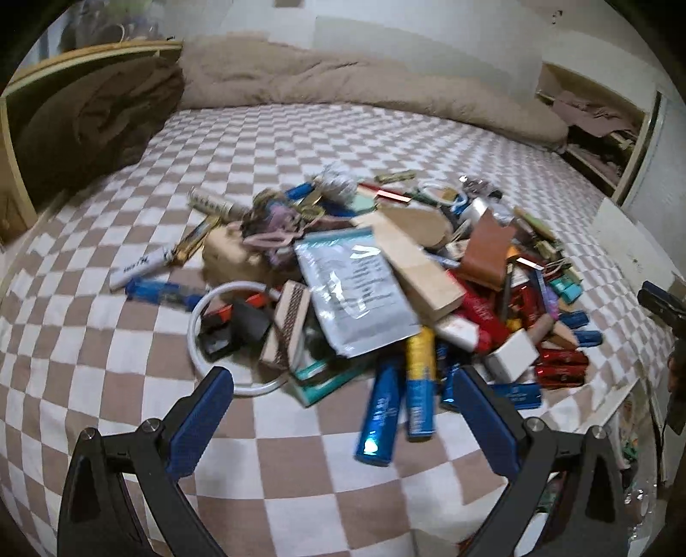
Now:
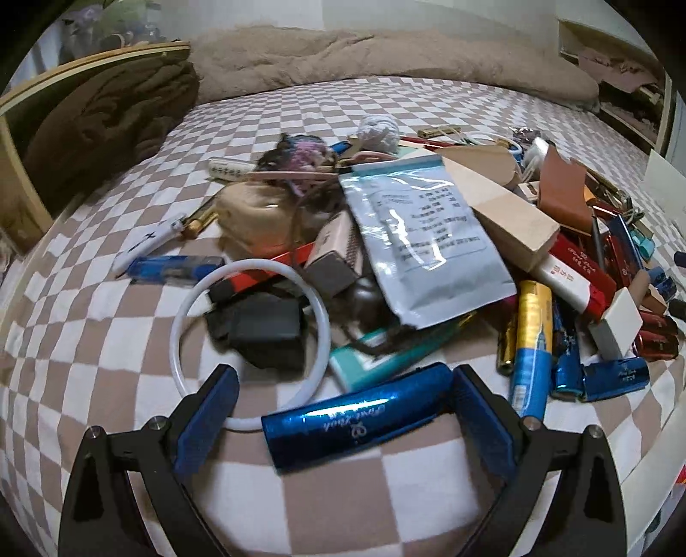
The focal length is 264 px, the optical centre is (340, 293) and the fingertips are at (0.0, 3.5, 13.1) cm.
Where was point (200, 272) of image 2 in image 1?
[192, 300]
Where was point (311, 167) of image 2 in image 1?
[281, 231]
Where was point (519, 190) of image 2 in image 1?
[444, 250]
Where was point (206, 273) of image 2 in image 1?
[197, 301]
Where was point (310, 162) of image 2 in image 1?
[281, 226]
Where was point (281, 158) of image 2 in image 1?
[260, 225]
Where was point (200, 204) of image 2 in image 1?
[184, 233]
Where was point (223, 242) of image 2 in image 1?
[206, 273]
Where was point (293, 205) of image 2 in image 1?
[264, 261]
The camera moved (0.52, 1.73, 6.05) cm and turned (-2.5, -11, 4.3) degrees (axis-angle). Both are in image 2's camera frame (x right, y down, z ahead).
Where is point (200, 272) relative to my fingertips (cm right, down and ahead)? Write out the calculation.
In image 1: (192, 300)
Lens distortion: too large to triangulate
Depth by eye ≈ 14.4 cm
Right of the camera ≈ -8.5 cm
Down from the camera ≈ -1.3 cm
From the fingertips = (right, down, depth) - fingertips = (-8.5, -1.3, 14.4) - (0.0, 3.5, 13.1) = (-8.5, -4.8, 1.3) cm
Between the fingers? no
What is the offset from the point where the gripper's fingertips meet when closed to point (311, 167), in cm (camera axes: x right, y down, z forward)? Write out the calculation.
In image 1: (281, 231)
Lens distortion: too large to triangulate
Depth by eye ≈ 15.0 cm
Right of the camera ≈ -1.8 cm
Down from the camera ≈ -7.9 cm
From the fingertips = (right, down, depth) - fingertips = (-1.8, -7.9, 15.0) - (0.0, 3.5, 13.1) = (-1.8, -11.4, 1.9) cm
Between the fingers? no
